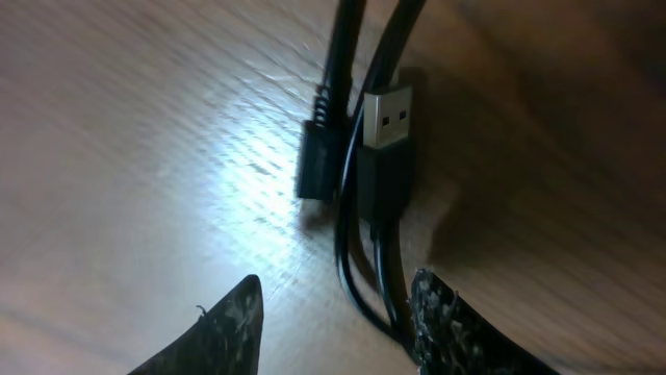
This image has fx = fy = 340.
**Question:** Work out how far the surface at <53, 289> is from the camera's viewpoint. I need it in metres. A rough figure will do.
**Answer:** roughly 0.15 m

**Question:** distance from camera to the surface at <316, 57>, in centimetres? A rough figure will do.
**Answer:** roughly 9 cm

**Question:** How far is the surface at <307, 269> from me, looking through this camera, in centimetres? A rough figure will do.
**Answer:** roughly 11 cm

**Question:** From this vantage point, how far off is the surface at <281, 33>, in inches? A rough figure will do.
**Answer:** roughly 3 in

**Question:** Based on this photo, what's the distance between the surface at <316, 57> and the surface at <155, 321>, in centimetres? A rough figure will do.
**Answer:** roughly 13 cm

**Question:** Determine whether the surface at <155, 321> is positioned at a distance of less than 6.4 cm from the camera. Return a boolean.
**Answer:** false

